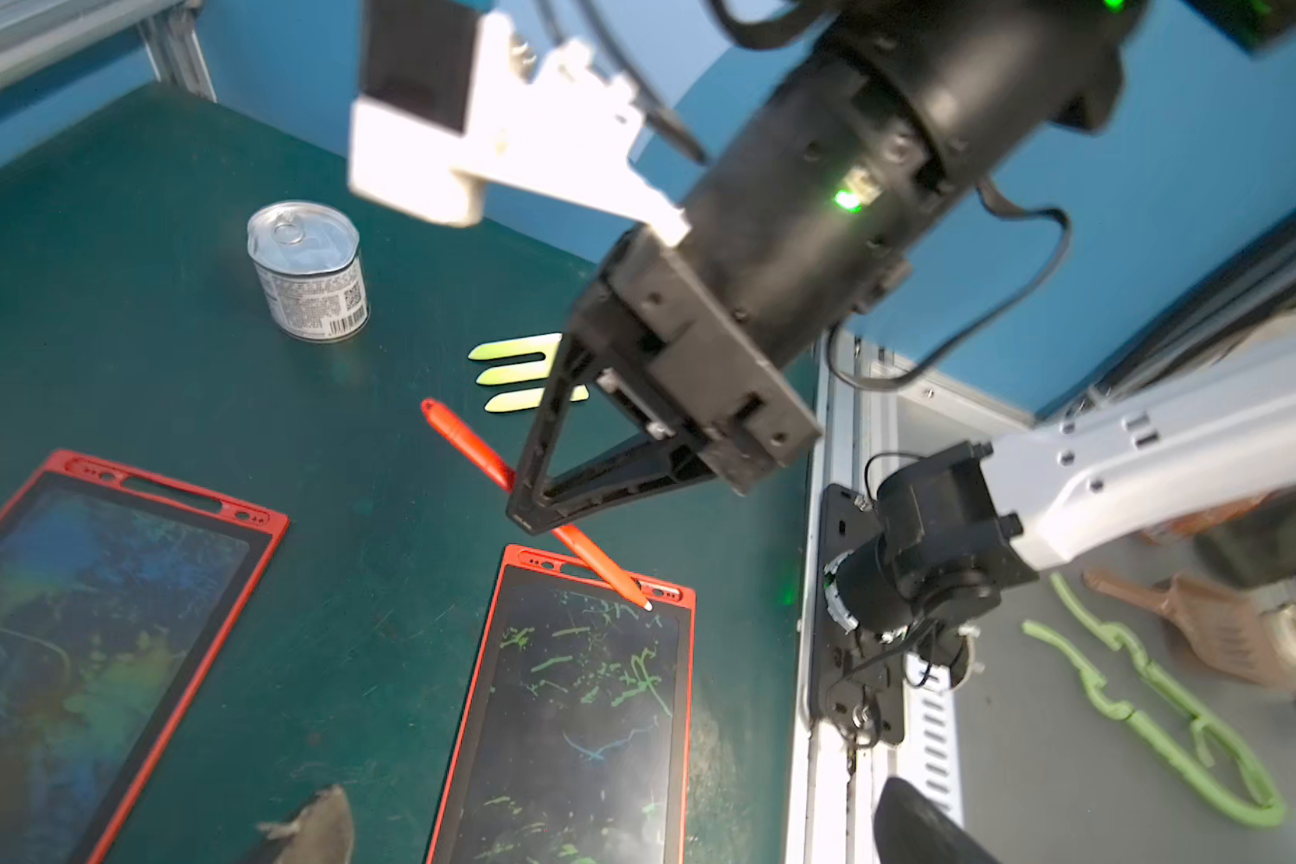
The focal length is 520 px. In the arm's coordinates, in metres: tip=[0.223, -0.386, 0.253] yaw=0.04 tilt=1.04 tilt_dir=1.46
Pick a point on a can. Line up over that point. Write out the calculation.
Can: pixel (307, 268)
Going straight down, the gripper lands at: (510, 827)
Offset right in the picture ≈ -0.177 m
Offset up in the picture ≈ 0.313 m
Picture right, in the arm's axes = (cos(yaw), sin(yaw)) = (cos(0.04), sin(0.04)) = (0.999, 0.040)
Picture up, in the arm's axes = (-sin(yaw), cos(yaw)) = (-0.040, 0.999)
Move = offset right × picture right + offset up × picture up = -0.177 × (0.999, 0.040) + 0.313 × (-0.040, 0.999) = (-0.189, 0.306) m
New position = tip + move = (0.223, -0.386) + (-0.189, 0.306) = (0.034, -0.080) m
Length of the move = √((-0.189)² + 0.306²) = 0.360 m
Already lined up (within 0.02 m)? 0.360 ≥ 0.02, so no
